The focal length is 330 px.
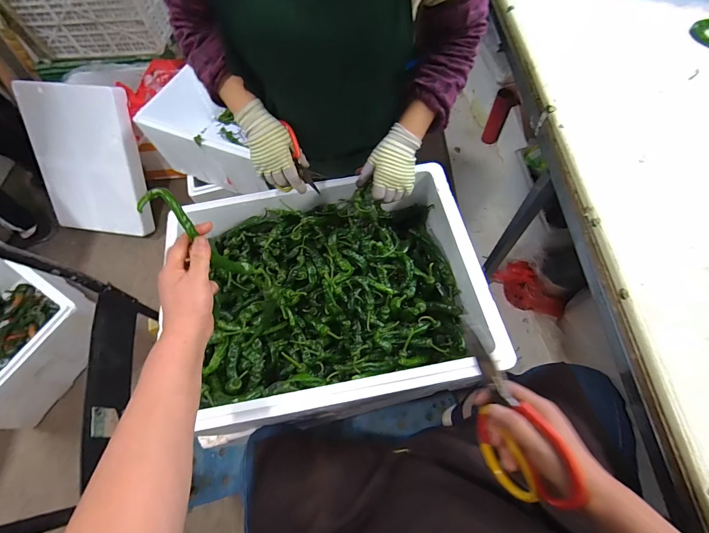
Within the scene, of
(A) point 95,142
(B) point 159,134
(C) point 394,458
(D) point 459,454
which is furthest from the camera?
(A) point 95,142

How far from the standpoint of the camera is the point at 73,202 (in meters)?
1.46

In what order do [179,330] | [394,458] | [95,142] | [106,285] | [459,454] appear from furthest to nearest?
[95,142] > [106,285] > [394,458] > [459,454] > [179,330]

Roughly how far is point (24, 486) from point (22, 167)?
1431 millimetres

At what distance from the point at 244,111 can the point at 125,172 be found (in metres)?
1.11

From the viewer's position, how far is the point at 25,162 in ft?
5.37

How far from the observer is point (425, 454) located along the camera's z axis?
59.4 cm

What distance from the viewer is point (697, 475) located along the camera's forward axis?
38.1 cm

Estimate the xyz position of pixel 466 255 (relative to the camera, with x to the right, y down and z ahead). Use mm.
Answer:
(211, -21, 620)

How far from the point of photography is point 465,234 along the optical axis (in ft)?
2.10

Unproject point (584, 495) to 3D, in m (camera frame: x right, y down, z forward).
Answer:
(0.219, 0.218, 0.316)

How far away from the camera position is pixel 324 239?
0.70 meters

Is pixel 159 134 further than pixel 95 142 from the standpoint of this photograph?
No

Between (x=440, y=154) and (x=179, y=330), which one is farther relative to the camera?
(x=440, y=154)

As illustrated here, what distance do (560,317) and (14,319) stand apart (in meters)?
2.05

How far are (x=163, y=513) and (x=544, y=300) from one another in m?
1.09

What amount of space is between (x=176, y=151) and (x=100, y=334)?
703 mm

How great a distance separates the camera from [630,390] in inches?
18.30

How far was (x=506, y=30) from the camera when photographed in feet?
2.61

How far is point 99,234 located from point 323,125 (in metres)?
1.54

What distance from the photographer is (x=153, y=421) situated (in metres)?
0.31

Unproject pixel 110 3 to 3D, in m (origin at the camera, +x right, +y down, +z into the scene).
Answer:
(-0.988, -1.067, 1.344)

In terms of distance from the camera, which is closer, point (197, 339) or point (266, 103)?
point (197, 339)
